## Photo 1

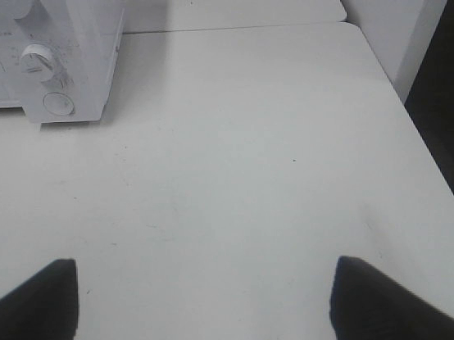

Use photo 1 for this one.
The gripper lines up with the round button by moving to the left.
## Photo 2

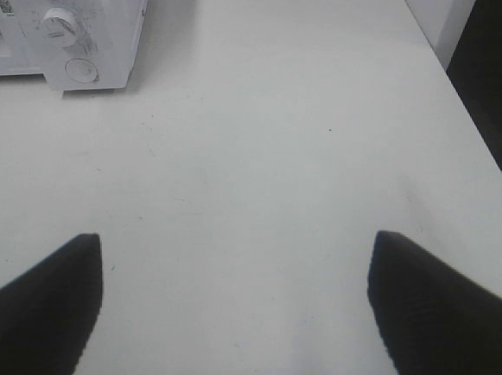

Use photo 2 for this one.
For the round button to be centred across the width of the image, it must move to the right.
